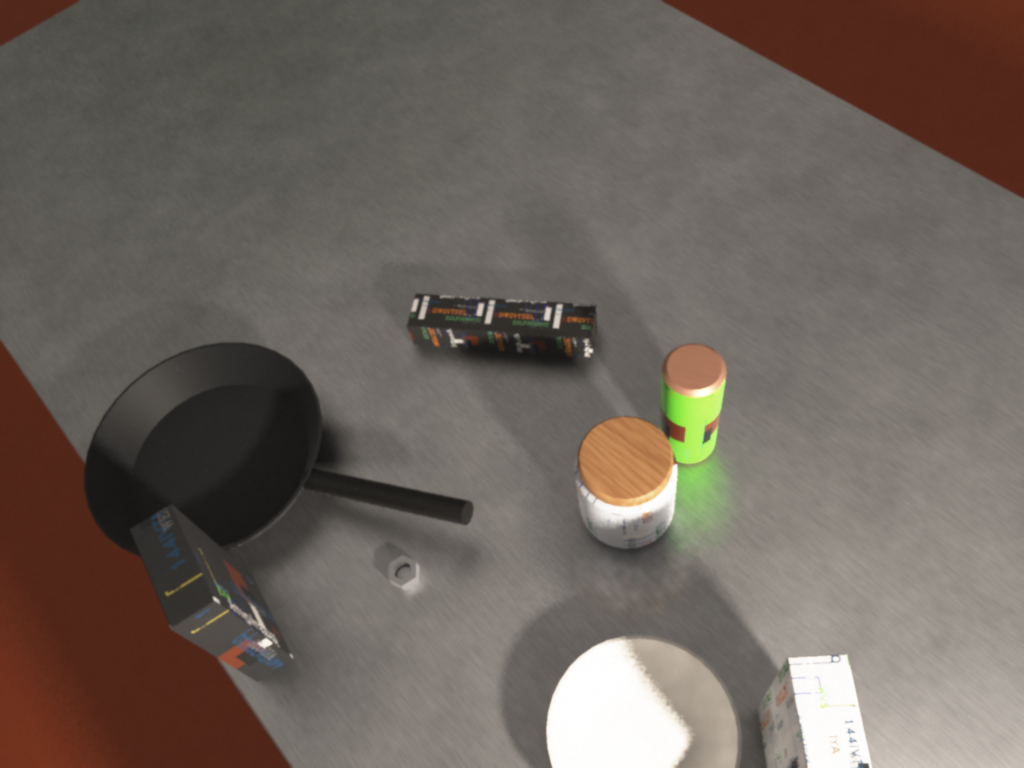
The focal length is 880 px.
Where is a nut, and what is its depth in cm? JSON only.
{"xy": [398, 566], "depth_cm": 81.3}
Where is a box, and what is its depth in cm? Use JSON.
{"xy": [209, 595], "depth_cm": 64.6}
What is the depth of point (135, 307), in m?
1.025
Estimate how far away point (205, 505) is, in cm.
87.5
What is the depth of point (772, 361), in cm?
88.4
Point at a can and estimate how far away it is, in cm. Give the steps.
Location: (691, 400)
Edge pixels: (661, 401), (720, 405)
Apparent size = sqrt((720 - 661)^2 + (405 - 401)^2) = 59 px
Physical size ≈ 4.9 cm
Depth = focal length * physical size / apparent size = 880 * 4.9 / 59 = 73.1 cm
